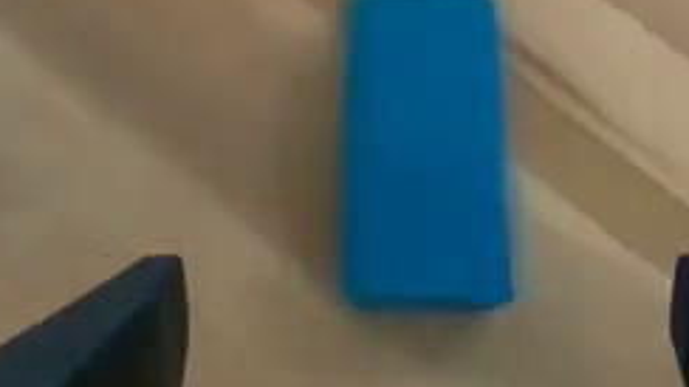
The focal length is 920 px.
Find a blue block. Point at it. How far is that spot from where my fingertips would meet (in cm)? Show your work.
Where the fingertips would meet: pixel (442, 290), depth ~ 10.9 cm
Blue block: pixel (424, 148), depth ~ 16.7 cm
Ahead = object depth - fingertip depth = 16.7 - 10.9 = 5.8 cm
Right of the fingertips ~ 0.2 cm
Down from the fingertips ~ -1.6 cm
Distance = sqrt(ahead**2 + right**2 + down**2) = sqrt(5.8**2 + 0.2**2 + (-1.6)**2) = 6.0 cm
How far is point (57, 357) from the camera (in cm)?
7.8
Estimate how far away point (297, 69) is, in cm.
18.4
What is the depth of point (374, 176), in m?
0.164
